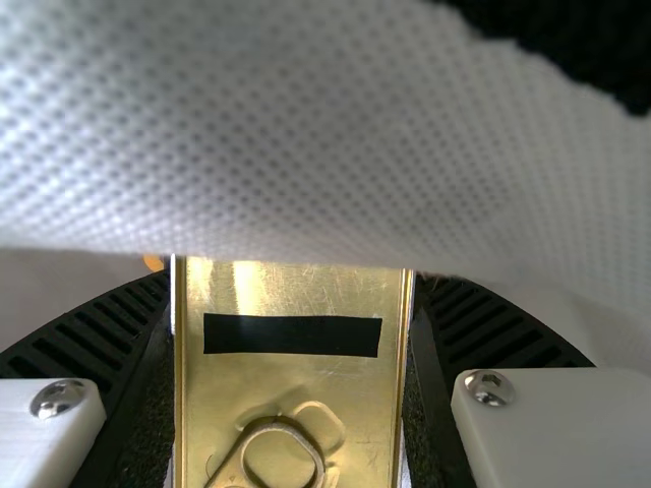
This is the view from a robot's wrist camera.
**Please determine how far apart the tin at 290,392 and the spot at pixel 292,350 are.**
11 mm

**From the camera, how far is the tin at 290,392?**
97 mm

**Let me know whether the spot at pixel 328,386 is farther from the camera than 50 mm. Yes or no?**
yes

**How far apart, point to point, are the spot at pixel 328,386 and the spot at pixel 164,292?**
47 mm

